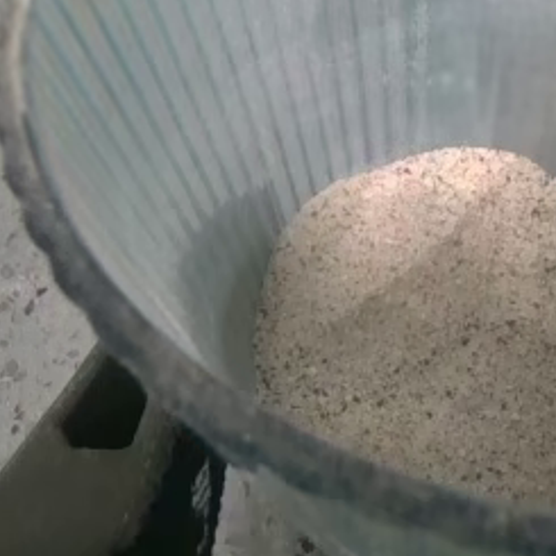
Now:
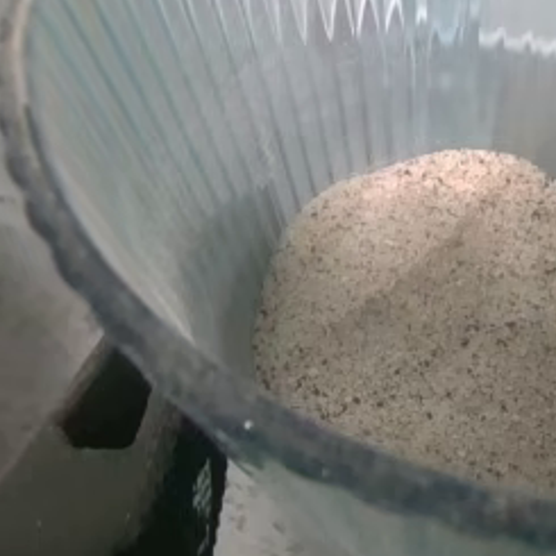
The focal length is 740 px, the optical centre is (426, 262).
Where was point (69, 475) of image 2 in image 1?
on the gripper
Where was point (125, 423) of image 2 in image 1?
on the gripper
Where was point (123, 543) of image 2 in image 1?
on the gripper
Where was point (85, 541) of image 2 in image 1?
on the gripper
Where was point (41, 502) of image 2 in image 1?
on the gripper
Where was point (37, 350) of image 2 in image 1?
out of view
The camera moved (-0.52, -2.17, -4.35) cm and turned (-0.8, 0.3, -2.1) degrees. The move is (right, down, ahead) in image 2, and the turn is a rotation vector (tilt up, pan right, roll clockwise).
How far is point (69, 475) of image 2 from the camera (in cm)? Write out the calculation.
Same point in image 1: it moves with the camera, so can't triangulate
Estimated depth: about 7.5 cm
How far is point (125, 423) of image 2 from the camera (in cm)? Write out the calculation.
Same point in image 1: it moves with the camera, so can't triangulate
Estimated depth: about 8.3 cm
